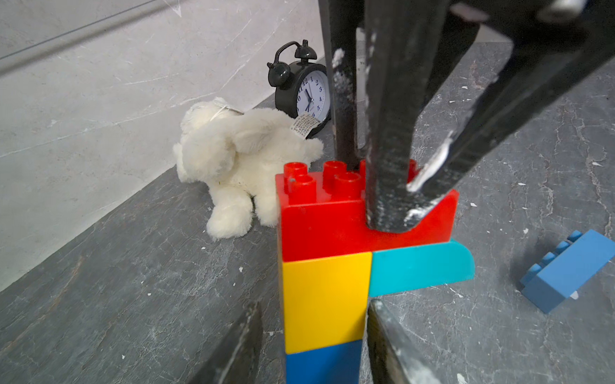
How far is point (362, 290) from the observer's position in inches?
3.26

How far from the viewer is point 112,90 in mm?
391

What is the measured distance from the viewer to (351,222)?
2.92 inches

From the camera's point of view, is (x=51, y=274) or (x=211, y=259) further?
(x=51, y=274)

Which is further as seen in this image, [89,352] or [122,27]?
[122,27]

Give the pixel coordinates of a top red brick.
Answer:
(323,223)

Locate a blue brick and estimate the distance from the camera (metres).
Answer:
(323, 372), 0.092 metres

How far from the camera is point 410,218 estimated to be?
7.1cm

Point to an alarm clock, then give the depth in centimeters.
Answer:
(302, 88), 35.9 centimeters

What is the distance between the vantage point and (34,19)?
31.3 cm

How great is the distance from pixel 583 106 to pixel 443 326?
13.71 inches

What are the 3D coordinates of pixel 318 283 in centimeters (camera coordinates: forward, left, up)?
(7.9, -0.4, -2.8)

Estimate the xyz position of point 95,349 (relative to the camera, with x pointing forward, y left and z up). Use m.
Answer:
(0.261, 0.223, -0.156)

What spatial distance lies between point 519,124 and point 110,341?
372 mm

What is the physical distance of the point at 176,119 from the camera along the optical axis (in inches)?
18.55

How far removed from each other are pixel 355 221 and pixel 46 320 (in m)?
0.428

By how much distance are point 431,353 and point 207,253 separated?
0.257 meters

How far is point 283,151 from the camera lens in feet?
0.890

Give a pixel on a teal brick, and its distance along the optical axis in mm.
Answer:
(418,269), 85 mm

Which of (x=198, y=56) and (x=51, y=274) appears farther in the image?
(x=198, y=56)

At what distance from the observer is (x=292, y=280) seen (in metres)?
0.077

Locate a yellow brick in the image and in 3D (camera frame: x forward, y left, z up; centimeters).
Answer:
[323, 299], at (8.1, -0.6, -3.4)
